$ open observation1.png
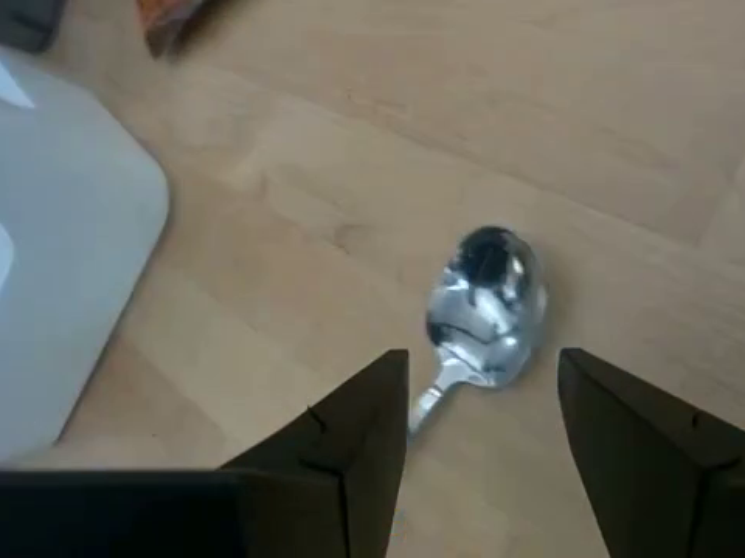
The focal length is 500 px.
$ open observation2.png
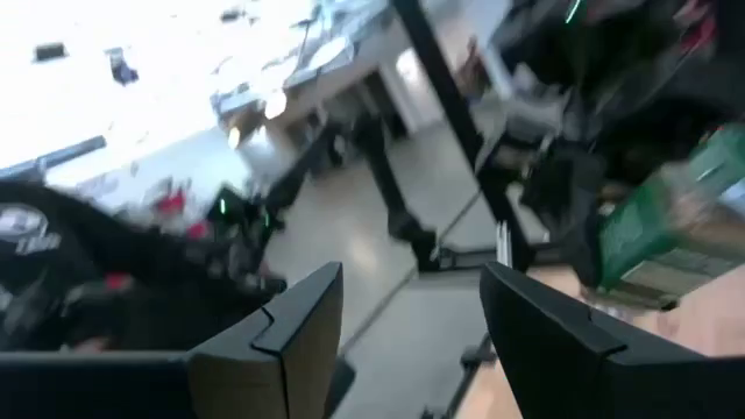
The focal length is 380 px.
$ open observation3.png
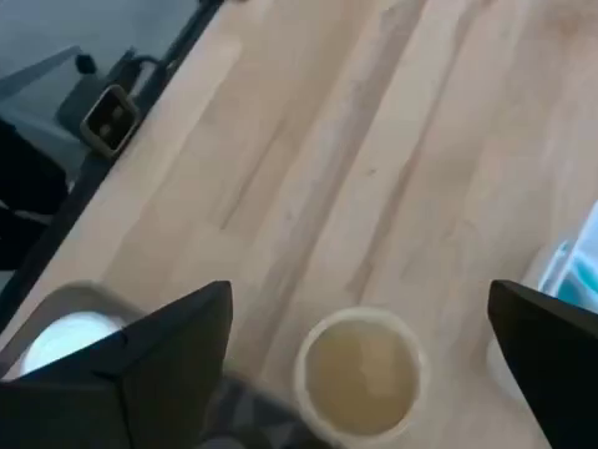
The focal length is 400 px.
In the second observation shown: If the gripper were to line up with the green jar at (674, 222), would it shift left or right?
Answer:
right
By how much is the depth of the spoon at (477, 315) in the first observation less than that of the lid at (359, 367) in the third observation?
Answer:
4.4 centimetres
